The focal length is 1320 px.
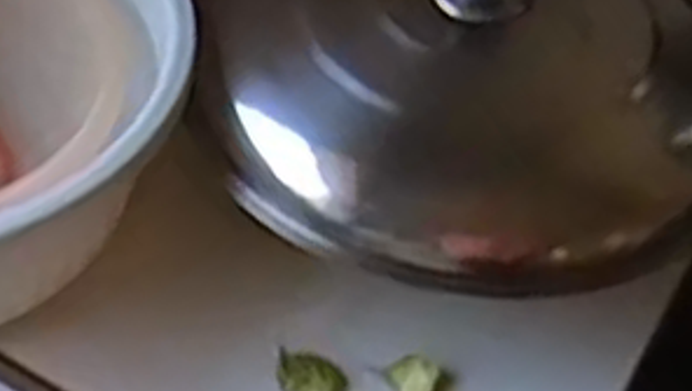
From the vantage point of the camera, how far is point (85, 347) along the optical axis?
712 millimetres

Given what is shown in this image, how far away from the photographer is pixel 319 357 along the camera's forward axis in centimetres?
71.7

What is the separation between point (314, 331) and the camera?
730mm

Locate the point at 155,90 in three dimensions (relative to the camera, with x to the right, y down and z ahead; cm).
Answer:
(-10.3, -5.7, 70.8)

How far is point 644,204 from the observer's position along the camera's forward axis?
774 millimetres

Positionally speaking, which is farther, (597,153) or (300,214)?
(597,153)

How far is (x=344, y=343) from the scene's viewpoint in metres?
0.726

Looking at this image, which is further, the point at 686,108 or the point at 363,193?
the point at 686,108

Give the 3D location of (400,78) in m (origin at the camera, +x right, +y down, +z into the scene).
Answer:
(0.029, -0.062, 0.701)

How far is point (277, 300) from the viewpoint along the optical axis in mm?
740

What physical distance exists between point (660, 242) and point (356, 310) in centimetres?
18.0

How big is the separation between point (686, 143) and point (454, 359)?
0.656 ft

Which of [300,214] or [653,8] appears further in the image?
[653,8]

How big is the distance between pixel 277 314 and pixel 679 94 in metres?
0.275

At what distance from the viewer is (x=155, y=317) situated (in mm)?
733

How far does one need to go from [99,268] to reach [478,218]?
21.3cm

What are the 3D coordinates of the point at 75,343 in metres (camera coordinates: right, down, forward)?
(-0.144, 0.078, 0.713)

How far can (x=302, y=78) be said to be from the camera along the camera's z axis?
70.2cm

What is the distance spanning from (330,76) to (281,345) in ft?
0.489

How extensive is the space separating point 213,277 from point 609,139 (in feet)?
0.798

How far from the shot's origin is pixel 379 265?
0.698 meters
